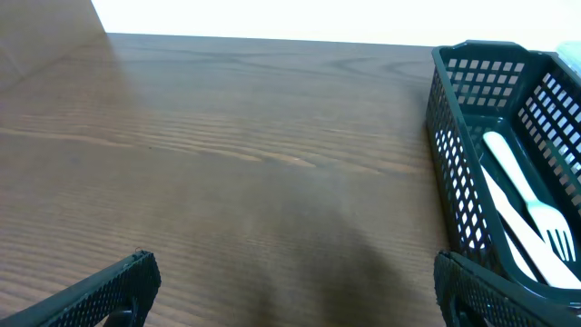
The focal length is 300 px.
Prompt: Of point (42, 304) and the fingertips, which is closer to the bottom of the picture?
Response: Point (42, 304).

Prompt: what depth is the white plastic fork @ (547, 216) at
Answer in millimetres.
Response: About 254 mm.

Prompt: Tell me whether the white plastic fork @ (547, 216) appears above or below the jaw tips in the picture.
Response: Above.

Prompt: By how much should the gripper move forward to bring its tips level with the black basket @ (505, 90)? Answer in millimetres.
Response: About 284 mm.

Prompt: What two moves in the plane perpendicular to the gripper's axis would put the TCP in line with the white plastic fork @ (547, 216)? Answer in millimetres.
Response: 223 mm to the right and 81 mm down.

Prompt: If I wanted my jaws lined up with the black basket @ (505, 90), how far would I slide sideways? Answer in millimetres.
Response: 256 mm to the right.

